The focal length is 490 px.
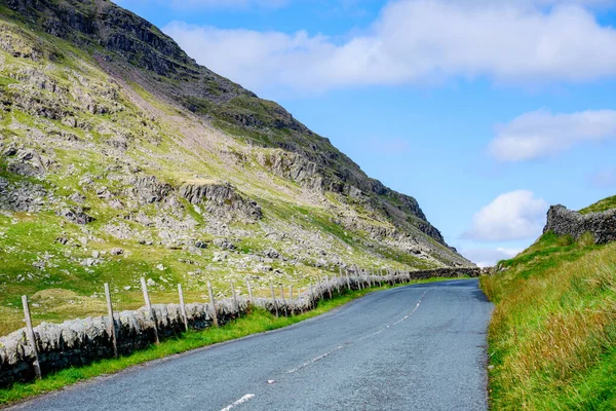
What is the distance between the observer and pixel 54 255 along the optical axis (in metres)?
55.4

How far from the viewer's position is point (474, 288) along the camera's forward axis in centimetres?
5416

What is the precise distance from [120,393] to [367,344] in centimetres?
964

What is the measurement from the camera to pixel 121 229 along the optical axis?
69.9 metres

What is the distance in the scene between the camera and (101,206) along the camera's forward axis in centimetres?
7456

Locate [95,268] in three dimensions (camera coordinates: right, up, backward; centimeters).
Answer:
(-2404, -716, -5534)

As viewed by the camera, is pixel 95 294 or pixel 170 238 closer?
pixel 95 294

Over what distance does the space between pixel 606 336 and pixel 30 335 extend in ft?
48.5

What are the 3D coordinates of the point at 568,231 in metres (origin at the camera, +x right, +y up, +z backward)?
(21.16, -2.13, -39.69)

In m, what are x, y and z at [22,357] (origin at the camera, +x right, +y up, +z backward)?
(-8.31, -4.40, -14.20)

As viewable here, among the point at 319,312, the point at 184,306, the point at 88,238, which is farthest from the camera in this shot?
the point at 88,238

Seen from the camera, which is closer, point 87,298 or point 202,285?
point 87,298

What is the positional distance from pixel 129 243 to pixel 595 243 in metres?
55.4

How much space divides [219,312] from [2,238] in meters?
40.2

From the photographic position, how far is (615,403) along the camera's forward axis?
20.5ft

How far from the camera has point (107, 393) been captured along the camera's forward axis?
42.1ft

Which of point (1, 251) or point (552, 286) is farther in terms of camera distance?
point (1, 251)

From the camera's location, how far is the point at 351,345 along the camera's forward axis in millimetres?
18969

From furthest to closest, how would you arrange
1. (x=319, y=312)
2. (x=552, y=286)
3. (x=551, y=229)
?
(x=551, y=229)
(x=319, y=312)
(x=552, y=286)

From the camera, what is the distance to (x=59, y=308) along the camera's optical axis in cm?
3750

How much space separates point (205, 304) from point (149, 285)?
2934cm

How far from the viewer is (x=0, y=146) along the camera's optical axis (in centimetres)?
7531

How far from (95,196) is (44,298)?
36.8m
